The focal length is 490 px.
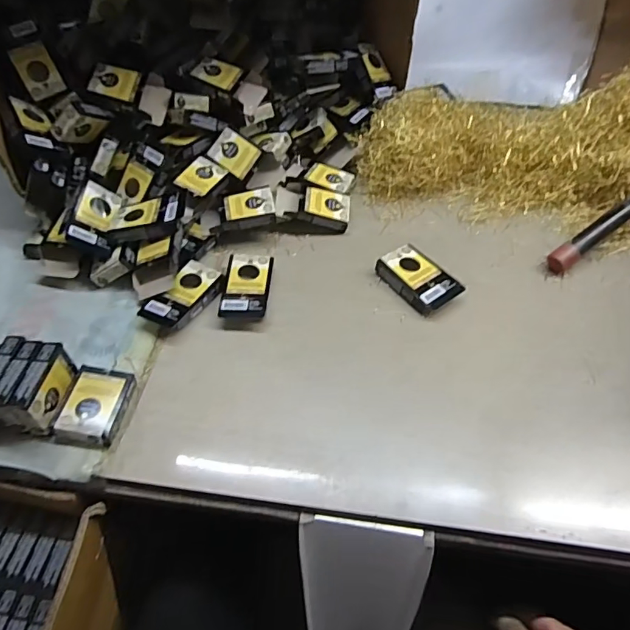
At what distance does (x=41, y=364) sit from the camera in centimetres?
45.5

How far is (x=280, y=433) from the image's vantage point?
1.589 ft

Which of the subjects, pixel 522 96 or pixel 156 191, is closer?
pixel 156 191

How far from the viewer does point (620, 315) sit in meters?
0.574

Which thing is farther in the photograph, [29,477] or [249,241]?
[249,241]

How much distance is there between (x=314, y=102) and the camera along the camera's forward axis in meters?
0.766

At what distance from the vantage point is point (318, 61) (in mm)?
679

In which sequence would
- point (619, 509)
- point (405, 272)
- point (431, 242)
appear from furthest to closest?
1. point (431, 242)
2. point (405, 272)
3. point (619, 509)

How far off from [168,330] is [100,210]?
0.200 metres

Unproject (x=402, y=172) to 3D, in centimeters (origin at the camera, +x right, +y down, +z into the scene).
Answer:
(12.1, -19.8, 67.6)

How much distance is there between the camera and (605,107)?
655mm

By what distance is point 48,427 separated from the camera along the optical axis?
0.459m

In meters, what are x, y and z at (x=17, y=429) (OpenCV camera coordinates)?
(-0.289, 0.111, 0.472)

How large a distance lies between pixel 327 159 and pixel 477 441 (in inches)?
18.19

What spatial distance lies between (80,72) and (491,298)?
0.610 metres

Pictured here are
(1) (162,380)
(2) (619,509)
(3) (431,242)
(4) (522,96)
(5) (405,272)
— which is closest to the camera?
(2) (619,509)

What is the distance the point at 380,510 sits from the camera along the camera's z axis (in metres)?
0.430

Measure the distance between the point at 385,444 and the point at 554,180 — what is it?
45.7 centimetres

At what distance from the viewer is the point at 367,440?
0.473 m

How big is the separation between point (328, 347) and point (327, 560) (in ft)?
0.711

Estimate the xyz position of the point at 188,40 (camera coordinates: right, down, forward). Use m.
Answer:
(-0.177, -0.386, 0.685)

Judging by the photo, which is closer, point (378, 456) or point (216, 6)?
point (378, 456)

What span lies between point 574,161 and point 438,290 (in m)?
0.293
